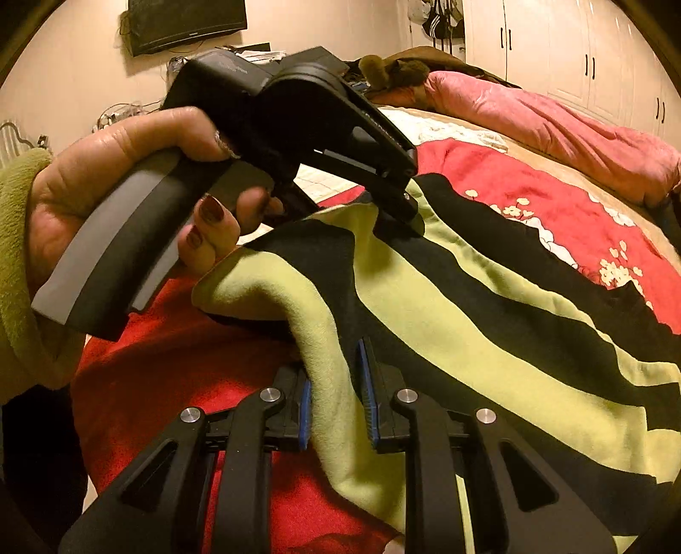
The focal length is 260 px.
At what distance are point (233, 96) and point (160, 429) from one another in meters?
0.179

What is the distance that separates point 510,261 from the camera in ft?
0.522

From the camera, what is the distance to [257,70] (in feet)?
0.263

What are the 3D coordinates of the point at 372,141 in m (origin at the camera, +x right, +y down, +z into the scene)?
(0.016, -0.066, 0.112)

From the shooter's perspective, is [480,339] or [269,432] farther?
[480,339]

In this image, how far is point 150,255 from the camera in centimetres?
7.7

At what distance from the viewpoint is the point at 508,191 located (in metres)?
0.280

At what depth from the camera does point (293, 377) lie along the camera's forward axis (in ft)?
0.293

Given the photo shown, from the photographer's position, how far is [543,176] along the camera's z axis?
1.016 feet

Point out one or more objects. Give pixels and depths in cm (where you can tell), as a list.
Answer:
- red blanket [531,183]: 29.1 cm
- wall screen [187,21]
- pink quilt [553,124]

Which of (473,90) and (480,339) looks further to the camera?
(473,90)

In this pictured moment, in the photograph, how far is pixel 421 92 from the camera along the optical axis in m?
0.729

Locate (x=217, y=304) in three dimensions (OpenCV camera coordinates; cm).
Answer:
(-5.4, 1.1, 10.9)

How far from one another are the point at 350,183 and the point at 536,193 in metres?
0.269

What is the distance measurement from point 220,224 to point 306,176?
0.293 m

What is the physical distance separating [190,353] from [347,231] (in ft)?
0.411

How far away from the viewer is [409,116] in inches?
25.50

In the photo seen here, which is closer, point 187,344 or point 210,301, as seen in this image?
point 210,301
